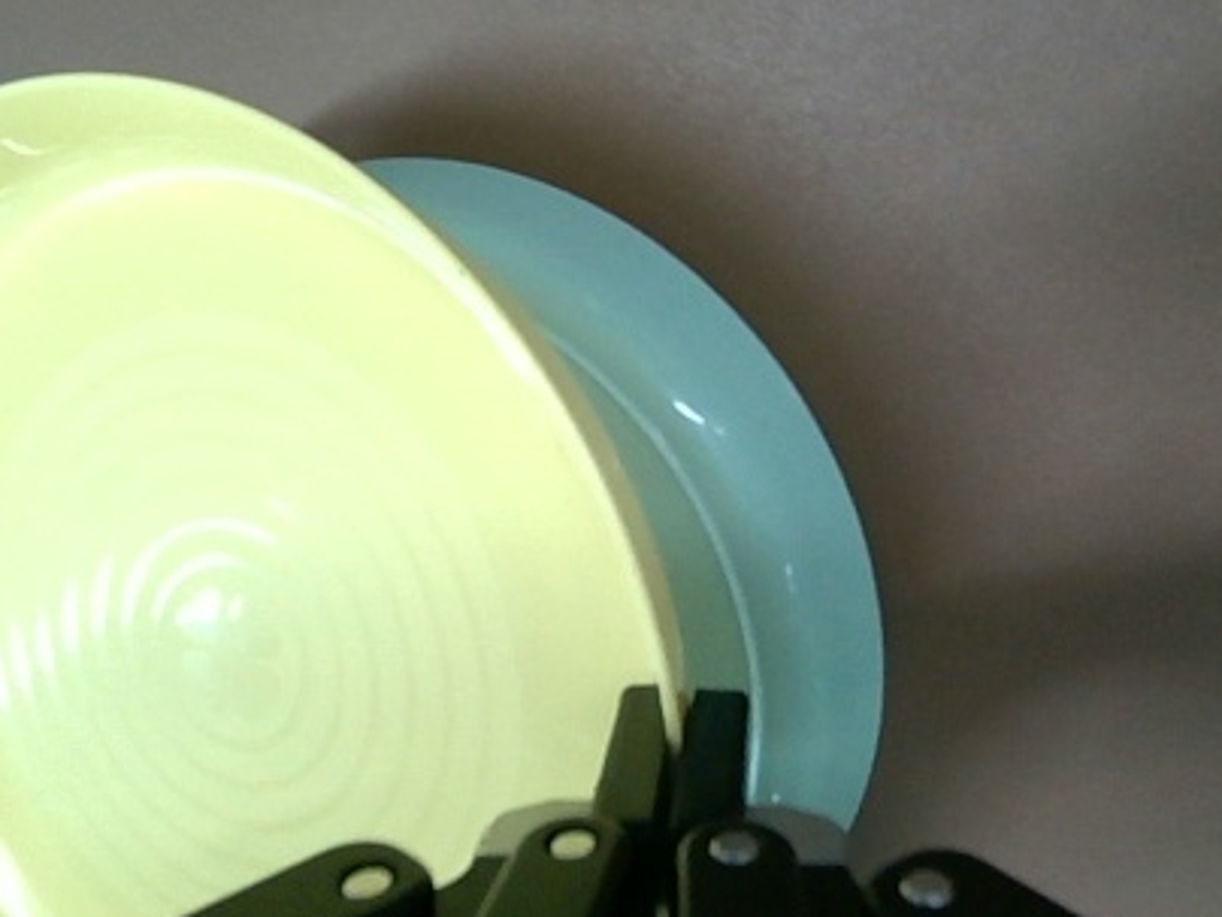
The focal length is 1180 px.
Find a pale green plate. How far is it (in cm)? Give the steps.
Pixel: (748, 485)
Edges: (519, 176), (874, 757)
Span in pixels = sqrt((874 - 519)^2 + (757 - 176)^2) = 681 px
Physical span ≈ 12.2 cm
Distance = focal length * physical span / span in pixels = 1180 * 12.2 / 681 = 21.1 cm
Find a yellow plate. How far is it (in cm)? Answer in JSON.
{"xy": [192, 549], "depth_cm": 18.6}
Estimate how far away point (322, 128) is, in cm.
22.8
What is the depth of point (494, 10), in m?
0.212
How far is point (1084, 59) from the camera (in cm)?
18.2
